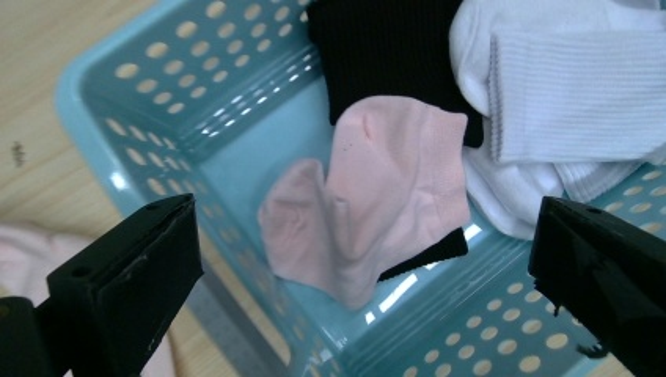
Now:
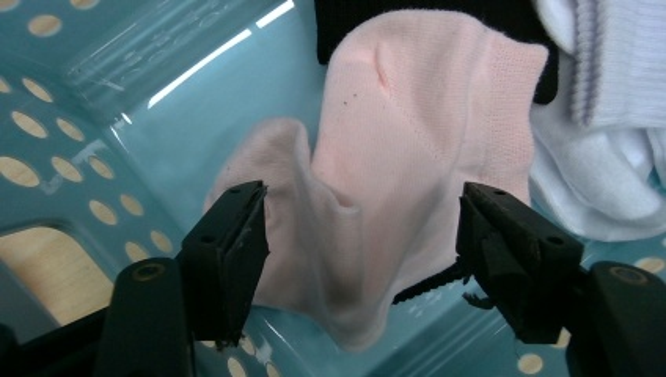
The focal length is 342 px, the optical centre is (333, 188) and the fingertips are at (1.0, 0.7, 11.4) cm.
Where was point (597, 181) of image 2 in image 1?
[514, 197]
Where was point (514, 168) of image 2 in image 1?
[454, 188]
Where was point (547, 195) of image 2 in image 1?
[486, 208]
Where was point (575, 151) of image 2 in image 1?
[498, 178]
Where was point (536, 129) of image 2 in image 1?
[474, 163]
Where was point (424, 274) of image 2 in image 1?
[399, 258]
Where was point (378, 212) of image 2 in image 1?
[364, 213]
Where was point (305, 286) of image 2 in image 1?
[321, 266]
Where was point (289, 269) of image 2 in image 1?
[312, 255]
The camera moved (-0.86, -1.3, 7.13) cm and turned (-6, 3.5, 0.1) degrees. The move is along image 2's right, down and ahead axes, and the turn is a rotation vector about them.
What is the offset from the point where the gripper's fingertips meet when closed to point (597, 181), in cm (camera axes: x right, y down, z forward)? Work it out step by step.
Same point in image 1: (514, 197)
Lens distortion: small
With the camera's turn undone = (514, 197) rotated by (6, -3.5, -0.1) degrees = (488, 161)
Shift in x = 488 − 597 = -109 px
Pixels from centre = 488 − 333 = 155 px
Depth = (focal length × move right − pixels from centre × move ahead) / shift = (342 × (-0.86) − 155 × 7.13) / (-109) = (-294.12 − 1105.15) / (-109) = -1399.27 / (-109) = 12.8 cm
Right of the camera = (x − centre x) × depth / focal length = (597 − 333) × 12.8 / 342 = 9.9 cm
Down from the camera = (y − centre y) × depth / focal length = (181 − 188) × 12.8 / 342 = -0.3 cm
Offset = (right, down, depth) − fingertips = (9.9, -0.3, 12.8) − (1.0, 0.7, 11.4) = (8.9, -1.0, 1.4) cm
Would the fingertips close on that exact spot? no
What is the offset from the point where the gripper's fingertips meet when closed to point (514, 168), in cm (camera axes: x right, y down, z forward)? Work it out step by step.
Same point in image 1: (454, 188)
Lens distortion: small
With the camera's turn undone = (454, 188) rotated by (6, -3.5, -0.1) degrees = (432, 152)
Shift in x = 432 − 514 = -82 px
Pixels from centre = 432 − 333 = 99 px
Depth = (focal length × move right − pixels from centre × move ahead) / shift = (342 × (-0.86) − 99 × 7.13) / (-82) = (-294.12 − 705.87) / (-82) = -999.99 / (-82) = 12.2 cm
Right of the camera = (x − centre x) × depth / focal length = (514 − 333) × 12.2 / 342 = 6.5 cm
Down from the camera = (y − centre y) × depth / focal length = (168 − 188) × 12.2 / 342 = -0.7 cm
Offset = (right, down, depth) − fingertips = (6.5, -0.7, 12.2) − (1.0, 0.7, 11.4) = (5.5, -1.4, 0.8) cm
Would the fingertips close on that exact spot? no
